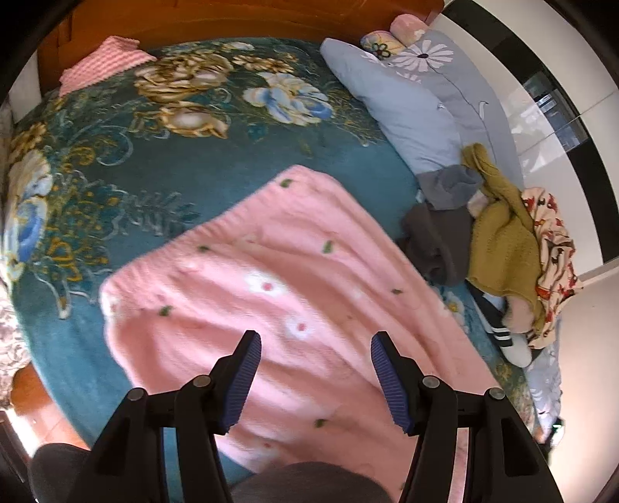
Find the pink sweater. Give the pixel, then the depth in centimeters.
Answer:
(271, 294), 20.6 centimeters

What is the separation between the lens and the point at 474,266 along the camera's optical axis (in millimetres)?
374

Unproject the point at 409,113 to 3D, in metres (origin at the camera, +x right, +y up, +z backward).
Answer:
(0.216, 0.342, -0.417)

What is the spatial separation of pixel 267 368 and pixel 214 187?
0.709ft

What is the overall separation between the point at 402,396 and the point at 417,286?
274mm

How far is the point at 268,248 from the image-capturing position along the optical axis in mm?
245

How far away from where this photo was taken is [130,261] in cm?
19.0

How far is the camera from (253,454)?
16.7cm

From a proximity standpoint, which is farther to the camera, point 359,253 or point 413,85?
point 413,85

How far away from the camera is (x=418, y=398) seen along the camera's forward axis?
0.216 feet

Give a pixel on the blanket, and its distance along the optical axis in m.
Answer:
[163,163], 0.241 m

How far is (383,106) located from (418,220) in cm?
31.2

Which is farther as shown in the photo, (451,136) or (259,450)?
(451,136)

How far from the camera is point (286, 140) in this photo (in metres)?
0.344

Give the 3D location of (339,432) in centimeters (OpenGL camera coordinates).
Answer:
(2.9, -18.1, -21.4)

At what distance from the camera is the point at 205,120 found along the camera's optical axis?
0.959 ft

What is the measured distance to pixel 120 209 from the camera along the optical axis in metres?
0.199

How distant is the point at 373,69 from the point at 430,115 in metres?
0.180

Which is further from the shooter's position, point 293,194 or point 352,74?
point 352,74
